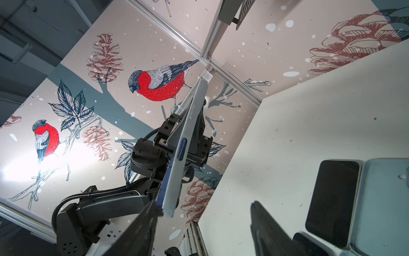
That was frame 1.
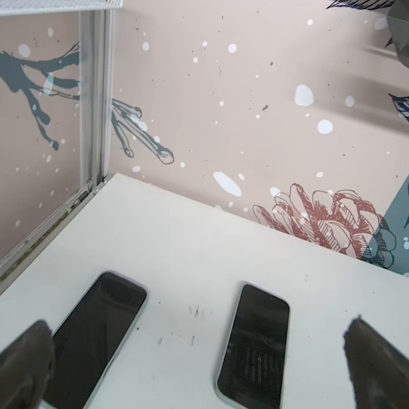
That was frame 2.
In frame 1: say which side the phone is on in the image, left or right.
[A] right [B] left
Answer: [A] right
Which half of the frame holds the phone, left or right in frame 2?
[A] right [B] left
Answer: [B] left
